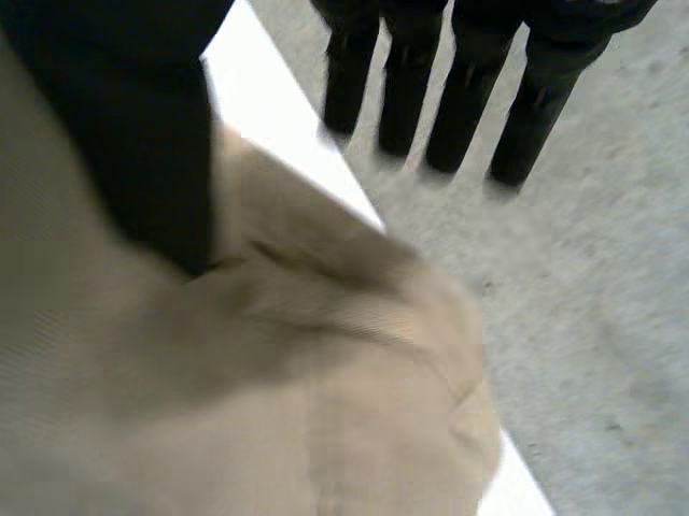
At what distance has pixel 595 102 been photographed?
0.479 metres

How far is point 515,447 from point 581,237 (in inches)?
10.24

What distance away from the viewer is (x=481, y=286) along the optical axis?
0.535 metres

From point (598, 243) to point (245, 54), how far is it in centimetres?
51.3

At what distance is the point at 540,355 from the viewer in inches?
19.50

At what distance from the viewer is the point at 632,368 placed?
1.472 ft

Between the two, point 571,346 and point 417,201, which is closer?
point 571,346

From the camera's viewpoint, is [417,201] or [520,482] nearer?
[520,482]

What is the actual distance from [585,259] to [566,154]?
0.125 meters

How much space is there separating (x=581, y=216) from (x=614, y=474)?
283mm

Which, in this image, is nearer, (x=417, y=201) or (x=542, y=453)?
(x=542, y=453)

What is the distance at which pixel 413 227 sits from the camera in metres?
0.586

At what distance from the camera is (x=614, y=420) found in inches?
17.88

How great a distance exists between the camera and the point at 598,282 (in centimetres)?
46.9

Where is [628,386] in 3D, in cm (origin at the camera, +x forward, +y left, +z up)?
(45.0, -30.7, -14.1)

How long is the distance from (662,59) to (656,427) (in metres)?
0.389

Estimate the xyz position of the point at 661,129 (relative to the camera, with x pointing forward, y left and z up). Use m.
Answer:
(0.446, -0.340, 0.133)

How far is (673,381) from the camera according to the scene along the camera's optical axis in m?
0.430

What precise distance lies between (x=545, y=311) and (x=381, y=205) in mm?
256

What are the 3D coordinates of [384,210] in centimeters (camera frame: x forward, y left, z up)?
(61.1, -6.3, 6.4)

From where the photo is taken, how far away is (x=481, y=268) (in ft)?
1.758
